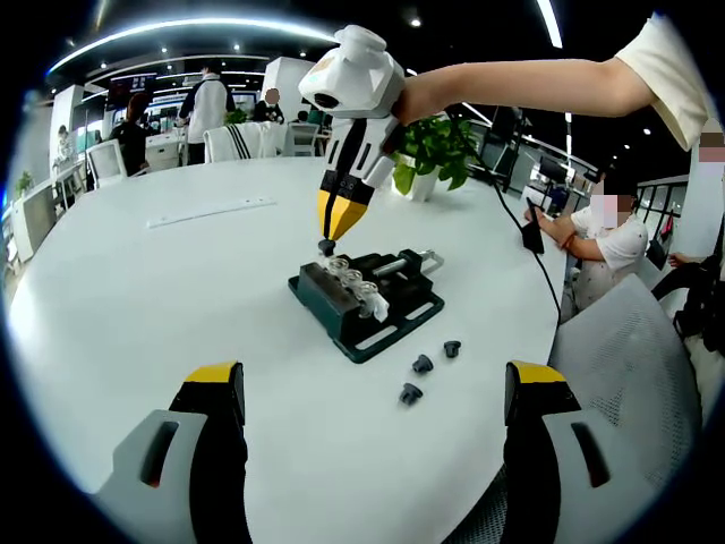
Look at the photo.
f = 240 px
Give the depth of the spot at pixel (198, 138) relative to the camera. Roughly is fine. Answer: The camera is 164 centimeters from the spot at pixel (198, 138).
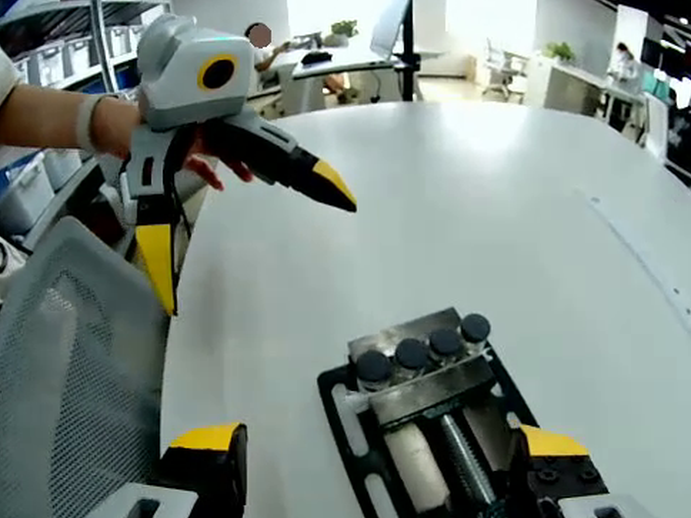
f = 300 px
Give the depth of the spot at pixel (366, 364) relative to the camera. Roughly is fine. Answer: The camera is 16 centimeters from the spot at pixel (366, 364).
